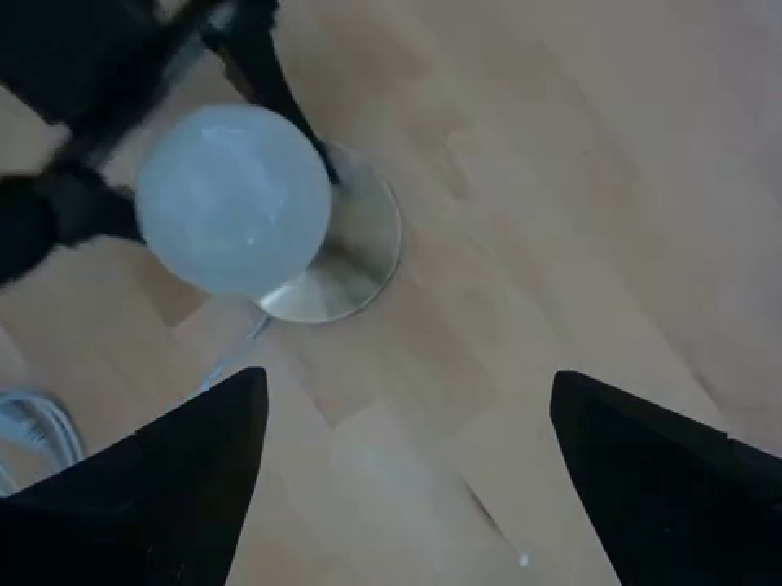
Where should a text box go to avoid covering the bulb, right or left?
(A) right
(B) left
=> A
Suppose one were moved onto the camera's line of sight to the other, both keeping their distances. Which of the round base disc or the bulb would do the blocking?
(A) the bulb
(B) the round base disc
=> A
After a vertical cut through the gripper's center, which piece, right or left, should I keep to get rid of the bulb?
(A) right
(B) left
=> A
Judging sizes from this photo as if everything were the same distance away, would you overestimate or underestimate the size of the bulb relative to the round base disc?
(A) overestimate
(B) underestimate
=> A
